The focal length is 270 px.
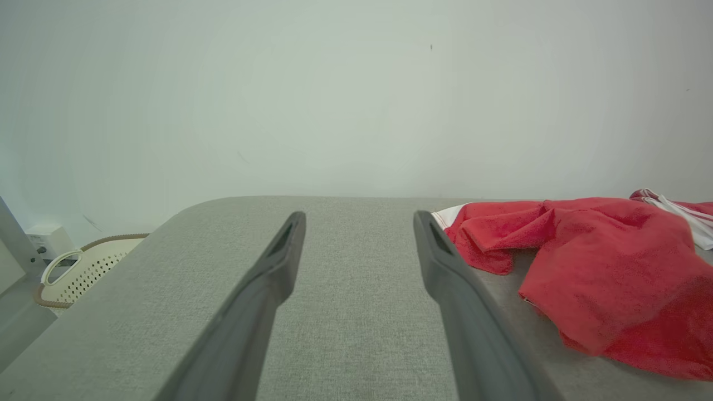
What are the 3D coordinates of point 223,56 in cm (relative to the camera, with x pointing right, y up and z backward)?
(-24.1, 25.3, -50.1)

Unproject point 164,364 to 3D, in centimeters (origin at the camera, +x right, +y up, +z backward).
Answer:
(-14.5, -13.3, -20.4)

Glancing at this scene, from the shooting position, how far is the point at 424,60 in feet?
1.614

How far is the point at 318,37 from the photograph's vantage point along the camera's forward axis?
484mm

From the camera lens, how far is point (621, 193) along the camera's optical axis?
1.935ft

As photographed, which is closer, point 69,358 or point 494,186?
point 69,358

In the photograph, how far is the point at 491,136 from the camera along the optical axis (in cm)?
54.6

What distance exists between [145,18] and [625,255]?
28.78 inches

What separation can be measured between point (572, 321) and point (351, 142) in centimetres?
45.4

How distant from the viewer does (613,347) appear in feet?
0.622

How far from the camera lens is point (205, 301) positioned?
0.254 meters

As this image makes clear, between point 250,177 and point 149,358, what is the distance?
426mm

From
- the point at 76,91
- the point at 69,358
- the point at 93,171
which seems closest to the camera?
the point at 69,358

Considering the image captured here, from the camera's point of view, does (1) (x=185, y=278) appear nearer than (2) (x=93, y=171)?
Yes

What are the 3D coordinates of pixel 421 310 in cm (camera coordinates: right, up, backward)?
(6.0, -10.3, -23.7)

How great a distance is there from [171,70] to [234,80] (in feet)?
0.399

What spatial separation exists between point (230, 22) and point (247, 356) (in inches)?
22.57

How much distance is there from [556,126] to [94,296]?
2.522ft

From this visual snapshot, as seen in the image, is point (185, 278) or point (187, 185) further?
point (187, 185)

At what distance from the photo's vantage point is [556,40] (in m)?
0.470

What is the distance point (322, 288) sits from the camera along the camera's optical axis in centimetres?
26.2

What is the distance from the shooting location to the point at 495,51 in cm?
48.1

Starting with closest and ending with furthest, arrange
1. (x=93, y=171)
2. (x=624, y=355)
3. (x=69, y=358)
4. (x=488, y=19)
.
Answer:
(x=624, y=355), (x=69, y=358), (x=488, y=19), (x=93, y=171)
